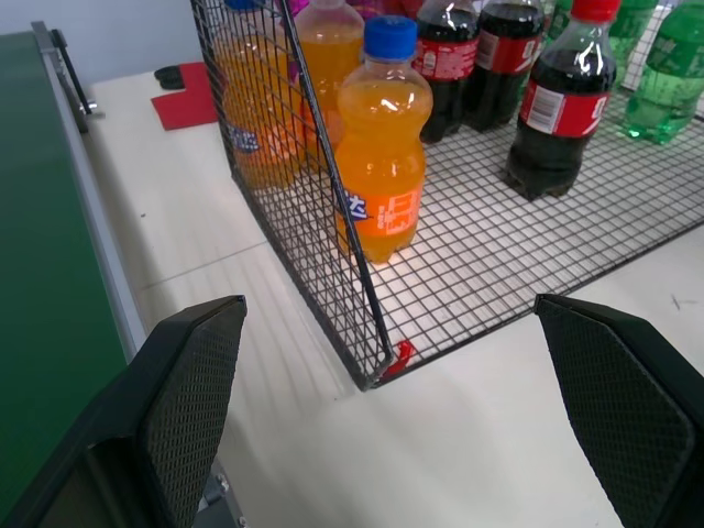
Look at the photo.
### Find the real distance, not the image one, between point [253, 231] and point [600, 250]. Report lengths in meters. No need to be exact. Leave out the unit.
0.27

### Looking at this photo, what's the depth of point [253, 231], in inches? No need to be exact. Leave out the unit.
14

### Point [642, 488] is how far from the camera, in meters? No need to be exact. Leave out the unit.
0.07

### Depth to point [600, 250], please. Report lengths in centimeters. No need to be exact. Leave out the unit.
33

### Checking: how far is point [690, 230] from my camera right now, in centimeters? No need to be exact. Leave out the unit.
34

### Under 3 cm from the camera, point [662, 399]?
no

